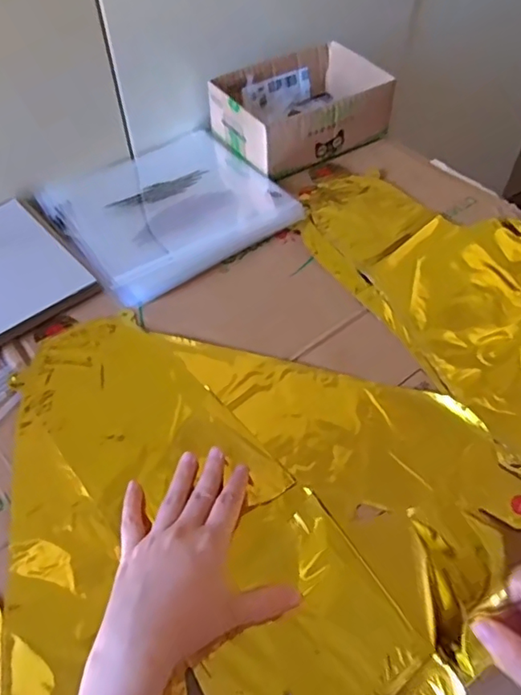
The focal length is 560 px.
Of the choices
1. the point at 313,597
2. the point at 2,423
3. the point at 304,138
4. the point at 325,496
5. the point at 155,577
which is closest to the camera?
the point at 155,577

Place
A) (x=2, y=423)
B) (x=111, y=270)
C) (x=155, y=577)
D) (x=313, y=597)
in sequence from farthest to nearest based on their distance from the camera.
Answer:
1. (x=111, y=270)
2. (x=2, y=423)
3. (x=313, y=597)
4. (x=155, y=577)

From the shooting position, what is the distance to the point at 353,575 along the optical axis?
14.82 inches

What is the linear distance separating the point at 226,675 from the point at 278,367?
0.237m

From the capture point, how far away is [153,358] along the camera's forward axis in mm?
490

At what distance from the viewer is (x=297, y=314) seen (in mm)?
527

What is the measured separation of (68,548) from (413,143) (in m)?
1.310

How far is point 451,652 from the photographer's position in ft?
1.138

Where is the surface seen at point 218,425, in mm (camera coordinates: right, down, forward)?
(-34, 63, 450)

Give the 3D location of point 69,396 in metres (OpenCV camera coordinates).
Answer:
(-0.160, 0.041, 0.465)

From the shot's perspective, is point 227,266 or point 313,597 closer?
point 313,597

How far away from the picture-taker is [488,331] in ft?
1.650

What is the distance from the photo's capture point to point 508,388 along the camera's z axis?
0.465 meters

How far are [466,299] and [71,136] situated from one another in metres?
0.490

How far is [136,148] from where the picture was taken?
682 millimetres

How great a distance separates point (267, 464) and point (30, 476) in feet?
0.599

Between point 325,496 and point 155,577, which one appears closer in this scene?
point 155,577

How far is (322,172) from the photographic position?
0.663m

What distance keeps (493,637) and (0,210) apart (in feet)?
1.943

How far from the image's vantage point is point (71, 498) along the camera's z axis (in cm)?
41.4

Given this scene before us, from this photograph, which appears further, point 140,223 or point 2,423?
point 140,223

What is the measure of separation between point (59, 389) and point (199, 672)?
0.810 ft

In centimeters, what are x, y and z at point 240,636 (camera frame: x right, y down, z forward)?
(-1.3, 18.9, 36.3)
